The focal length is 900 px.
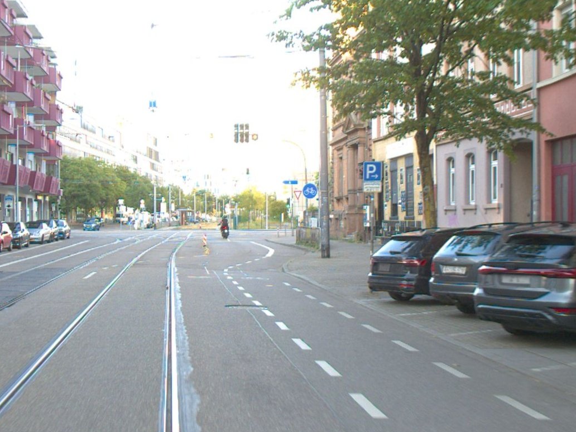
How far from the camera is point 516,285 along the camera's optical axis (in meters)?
12.0

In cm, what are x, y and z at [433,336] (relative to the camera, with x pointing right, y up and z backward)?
(204, -163, -1296)

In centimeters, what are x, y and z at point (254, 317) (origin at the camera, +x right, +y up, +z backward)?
(-55, -156, -1459)

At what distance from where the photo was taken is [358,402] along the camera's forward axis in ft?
25.5

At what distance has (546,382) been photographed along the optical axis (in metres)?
9.37

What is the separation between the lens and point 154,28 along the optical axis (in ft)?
64.8

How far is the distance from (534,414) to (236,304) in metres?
9.84

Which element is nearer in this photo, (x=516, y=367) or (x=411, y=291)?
(x=516, y=367)

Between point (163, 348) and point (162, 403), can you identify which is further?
point (163, 348)

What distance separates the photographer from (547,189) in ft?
87.0

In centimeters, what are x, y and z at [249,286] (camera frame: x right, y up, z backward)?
(-94, -164, -2204)

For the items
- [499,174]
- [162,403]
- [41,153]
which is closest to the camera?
[162,403]

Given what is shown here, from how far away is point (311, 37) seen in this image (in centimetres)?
1913

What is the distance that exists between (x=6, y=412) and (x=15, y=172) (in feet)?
164

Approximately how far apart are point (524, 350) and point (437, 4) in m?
8.65

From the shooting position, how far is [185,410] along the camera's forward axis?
7.11 meters

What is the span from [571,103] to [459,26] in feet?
18.2

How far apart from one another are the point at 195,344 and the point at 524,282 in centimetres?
426

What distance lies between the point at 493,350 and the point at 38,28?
57.5m

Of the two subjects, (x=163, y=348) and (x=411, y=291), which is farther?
(x=411, y=291)

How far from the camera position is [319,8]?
18244mm

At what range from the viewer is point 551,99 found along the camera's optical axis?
26.0 metres

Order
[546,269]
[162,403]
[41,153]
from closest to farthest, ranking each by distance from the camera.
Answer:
[162,403]
[546,269]
[41,153]
